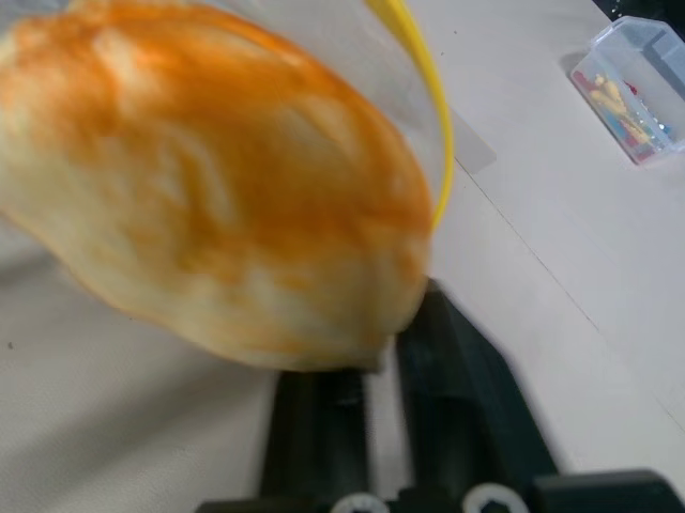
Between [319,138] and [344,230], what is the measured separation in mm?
16

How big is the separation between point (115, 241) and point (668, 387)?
0.23 meters

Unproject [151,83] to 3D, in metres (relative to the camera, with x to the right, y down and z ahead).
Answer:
(-0.029, -0.026, 0.062)

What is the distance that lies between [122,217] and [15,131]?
0.064 ft

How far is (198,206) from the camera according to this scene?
0.210ft

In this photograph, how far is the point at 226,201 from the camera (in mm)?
65

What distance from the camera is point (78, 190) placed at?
0.203 feet

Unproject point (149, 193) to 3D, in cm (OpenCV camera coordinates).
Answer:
(-2.9, -1.0, 6.3)

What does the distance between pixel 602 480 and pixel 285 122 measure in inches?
2.56

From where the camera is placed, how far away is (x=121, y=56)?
0.211 ft

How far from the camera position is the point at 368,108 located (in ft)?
0.25

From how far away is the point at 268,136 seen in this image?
6.6 cm

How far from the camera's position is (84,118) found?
0.06 meters

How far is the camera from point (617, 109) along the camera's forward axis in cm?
30.2

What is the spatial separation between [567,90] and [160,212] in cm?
32.1

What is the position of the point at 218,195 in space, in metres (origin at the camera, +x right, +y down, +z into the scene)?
(-0.019, -0.010, 0.064)

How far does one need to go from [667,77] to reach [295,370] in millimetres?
441

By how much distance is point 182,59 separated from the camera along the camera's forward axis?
64 mm
